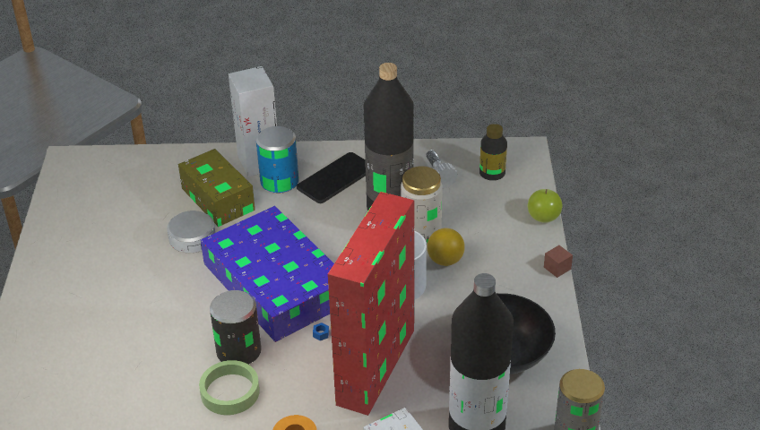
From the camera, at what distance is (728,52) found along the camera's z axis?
385.8 centimetres

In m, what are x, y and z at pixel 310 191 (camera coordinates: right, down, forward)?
(-0.131, -0.045, 2.340)

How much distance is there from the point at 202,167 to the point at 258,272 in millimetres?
311

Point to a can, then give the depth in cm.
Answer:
(277, 159), 229.2 cm

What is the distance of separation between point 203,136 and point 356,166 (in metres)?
1.273

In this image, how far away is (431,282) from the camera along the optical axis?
2159 mm

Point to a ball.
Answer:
[445, 246]

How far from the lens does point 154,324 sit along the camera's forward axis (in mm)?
2093

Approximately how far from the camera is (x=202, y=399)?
6.412 feet

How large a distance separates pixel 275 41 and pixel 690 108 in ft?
4.286

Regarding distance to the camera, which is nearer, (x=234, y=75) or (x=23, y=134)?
(x=234, y=75)

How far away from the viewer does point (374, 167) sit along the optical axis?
221.2 cm

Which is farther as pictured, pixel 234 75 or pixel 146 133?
pixel 146 133

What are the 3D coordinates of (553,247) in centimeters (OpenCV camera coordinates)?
(31.1, 5.9, 222.2)

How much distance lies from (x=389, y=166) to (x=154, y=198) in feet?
1.545

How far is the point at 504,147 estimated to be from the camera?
2326mm

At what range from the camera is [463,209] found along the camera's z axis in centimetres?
230.6

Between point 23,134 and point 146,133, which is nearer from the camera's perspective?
point 23,134

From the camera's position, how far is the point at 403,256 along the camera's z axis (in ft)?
6.245
